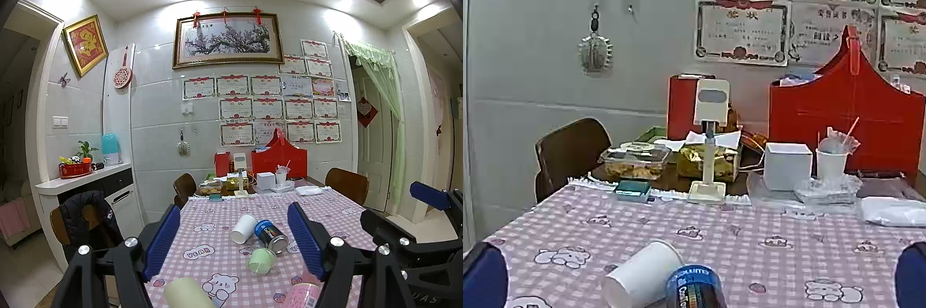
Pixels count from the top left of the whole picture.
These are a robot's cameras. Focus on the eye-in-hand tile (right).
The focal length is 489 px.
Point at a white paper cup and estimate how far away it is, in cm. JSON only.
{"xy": [640, 277], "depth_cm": 53.5}
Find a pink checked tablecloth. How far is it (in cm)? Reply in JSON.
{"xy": [860, 273], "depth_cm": 65.4}
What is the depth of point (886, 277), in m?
0.642
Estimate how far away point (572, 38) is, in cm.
153.5
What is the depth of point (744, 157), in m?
1.289
